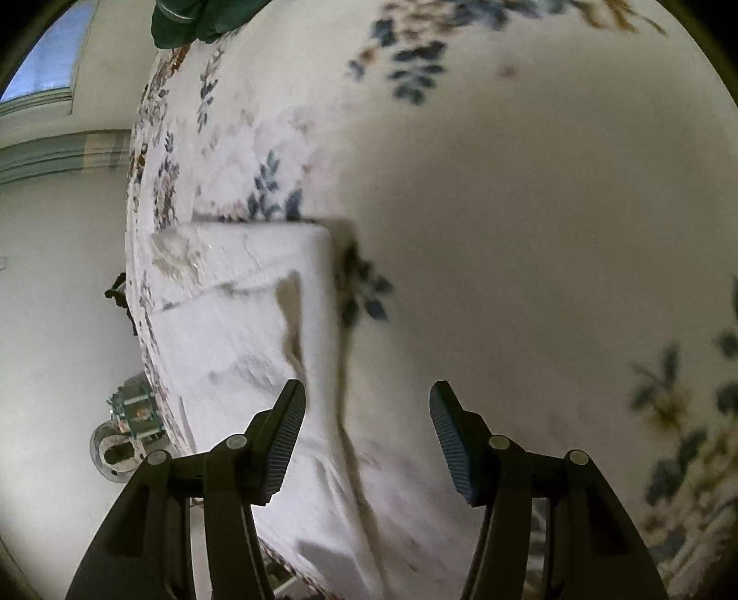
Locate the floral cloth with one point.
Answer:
[553, 230]

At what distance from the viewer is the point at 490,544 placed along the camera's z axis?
38 millimetres

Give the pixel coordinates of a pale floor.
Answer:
(55,323)
